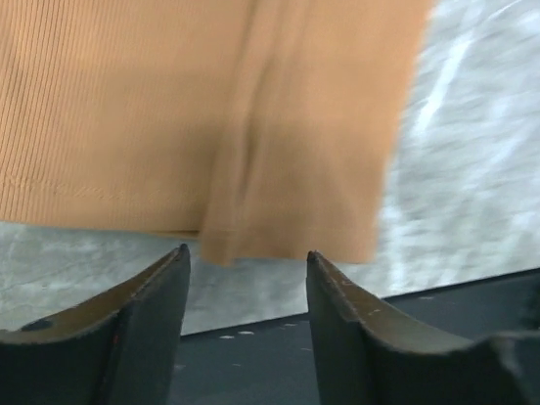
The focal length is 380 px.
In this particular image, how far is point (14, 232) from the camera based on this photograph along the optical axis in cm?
15.2

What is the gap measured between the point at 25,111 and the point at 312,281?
12.6cm

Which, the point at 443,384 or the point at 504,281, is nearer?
the point at 443,384

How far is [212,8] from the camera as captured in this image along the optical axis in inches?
6.37

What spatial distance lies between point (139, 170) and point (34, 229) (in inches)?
1.92

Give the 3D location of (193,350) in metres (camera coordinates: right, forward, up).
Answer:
(-0.040, 0.198, -0.078)

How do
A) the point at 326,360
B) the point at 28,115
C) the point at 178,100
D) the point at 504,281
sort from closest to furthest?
the point at 326,360 < the point at 28,115 < the point at 178,100 < the point at 504,281

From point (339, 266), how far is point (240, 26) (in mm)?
139

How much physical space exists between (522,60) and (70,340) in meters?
0.29

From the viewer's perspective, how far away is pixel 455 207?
252 millimetres

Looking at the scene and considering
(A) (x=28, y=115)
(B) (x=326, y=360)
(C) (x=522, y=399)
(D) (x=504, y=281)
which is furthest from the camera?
(D) (x=504, y=281)

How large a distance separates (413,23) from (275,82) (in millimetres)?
85

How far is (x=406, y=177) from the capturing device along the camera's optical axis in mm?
228

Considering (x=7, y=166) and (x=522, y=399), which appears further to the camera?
(x=7, y=166)

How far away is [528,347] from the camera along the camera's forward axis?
0.03m

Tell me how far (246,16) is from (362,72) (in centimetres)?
6.7

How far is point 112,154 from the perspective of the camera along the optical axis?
160 mm

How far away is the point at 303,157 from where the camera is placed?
194mm

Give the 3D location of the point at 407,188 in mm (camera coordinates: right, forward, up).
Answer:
(82, 231, 8)

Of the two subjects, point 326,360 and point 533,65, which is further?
point 533,65

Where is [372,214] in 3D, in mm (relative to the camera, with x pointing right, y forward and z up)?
(60, 224, -7)

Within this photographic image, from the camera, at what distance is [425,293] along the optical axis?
26.1cm

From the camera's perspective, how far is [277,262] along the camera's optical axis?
207mm
